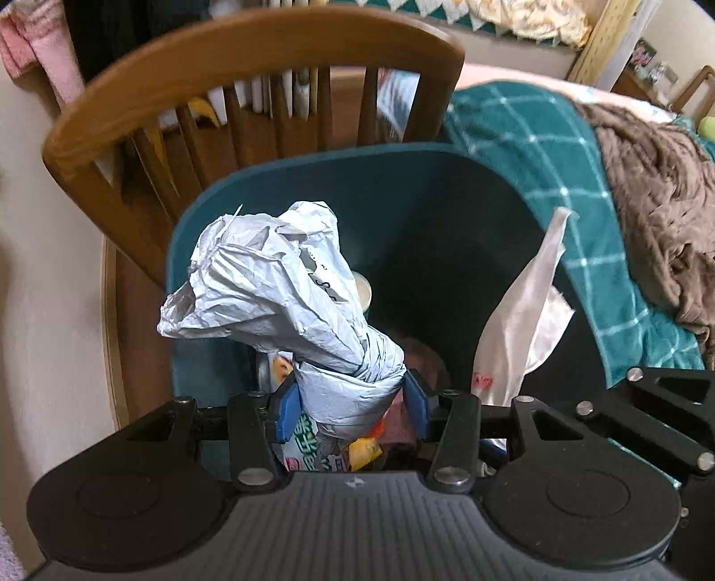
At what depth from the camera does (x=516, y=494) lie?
0.05 metres

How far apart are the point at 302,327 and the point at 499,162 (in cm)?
44.1

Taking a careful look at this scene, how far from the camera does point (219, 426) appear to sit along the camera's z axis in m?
0.09

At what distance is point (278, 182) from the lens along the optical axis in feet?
0.66

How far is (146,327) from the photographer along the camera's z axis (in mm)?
861

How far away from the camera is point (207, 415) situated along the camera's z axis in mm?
86

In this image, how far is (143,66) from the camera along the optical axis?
0.652 ft

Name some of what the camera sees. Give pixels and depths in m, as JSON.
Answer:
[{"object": "teal bin", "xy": [402, 179], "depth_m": 0.230}]

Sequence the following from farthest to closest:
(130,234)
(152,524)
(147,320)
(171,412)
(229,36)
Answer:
(147,320) > (130,234) > (229,36) > (171,412) > (152,524)

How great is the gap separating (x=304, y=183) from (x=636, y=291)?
514mm

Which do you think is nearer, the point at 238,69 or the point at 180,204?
the point at 238,69

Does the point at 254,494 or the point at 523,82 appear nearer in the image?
the point at 254,494

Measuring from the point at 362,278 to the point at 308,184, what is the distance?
5.07 inches

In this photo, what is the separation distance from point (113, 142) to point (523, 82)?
2.177 ft

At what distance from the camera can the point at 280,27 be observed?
0.24m

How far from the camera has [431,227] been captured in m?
0.27

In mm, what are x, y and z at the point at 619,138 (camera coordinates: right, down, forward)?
(546, -327, 464)

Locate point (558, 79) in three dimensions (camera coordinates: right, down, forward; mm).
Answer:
(1255, -1341, 1438)
